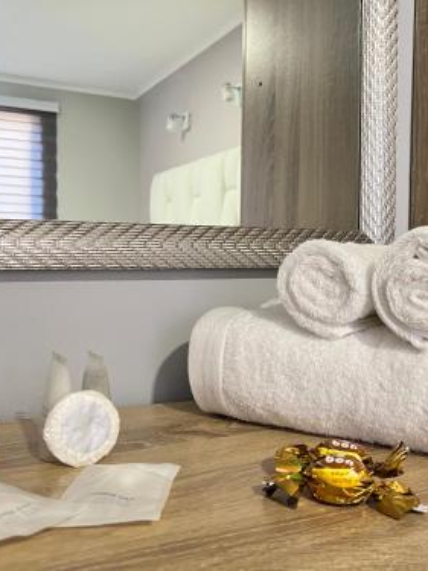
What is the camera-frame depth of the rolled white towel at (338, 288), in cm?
69.9
